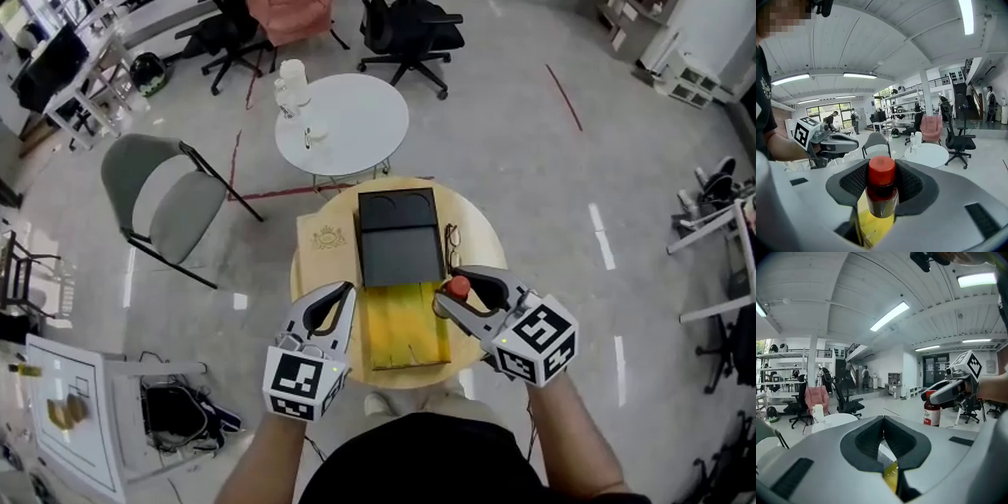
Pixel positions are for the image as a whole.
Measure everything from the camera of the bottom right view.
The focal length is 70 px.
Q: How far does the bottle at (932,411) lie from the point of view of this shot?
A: About 16.4 cm.
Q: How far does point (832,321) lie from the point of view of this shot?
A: About 178.6 cm.
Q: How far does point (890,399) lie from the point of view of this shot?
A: About 363.2 cm.
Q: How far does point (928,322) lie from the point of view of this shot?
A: About 183.8 cm.
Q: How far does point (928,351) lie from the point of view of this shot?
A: About 419.4 cm.
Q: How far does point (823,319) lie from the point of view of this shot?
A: About 155.4 cm.
